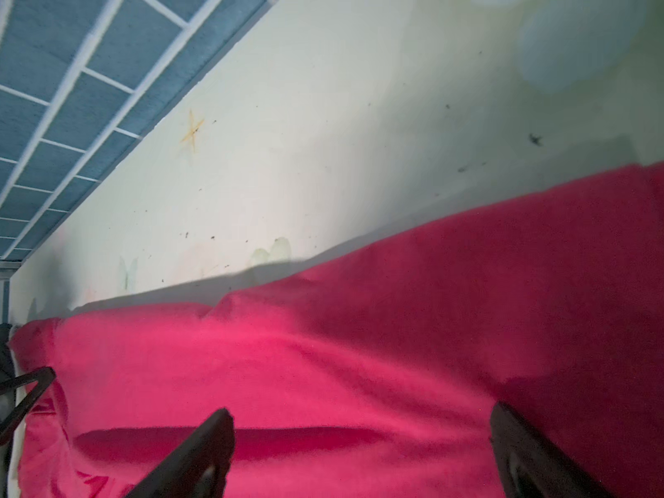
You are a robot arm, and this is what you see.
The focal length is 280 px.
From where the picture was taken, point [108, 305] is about 12 in away.
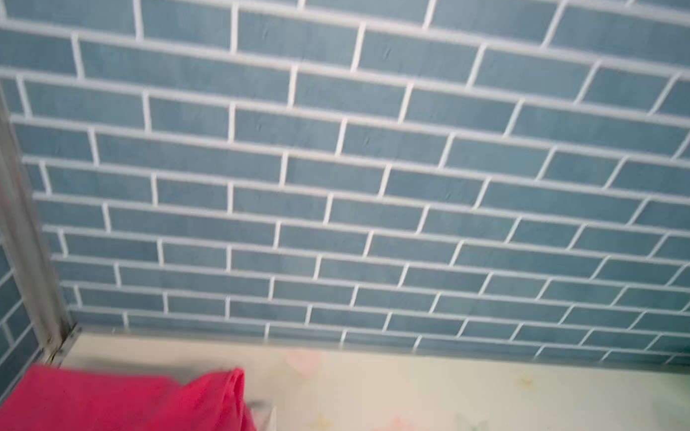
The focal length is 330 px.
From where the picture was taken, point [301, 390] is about 16 in away.
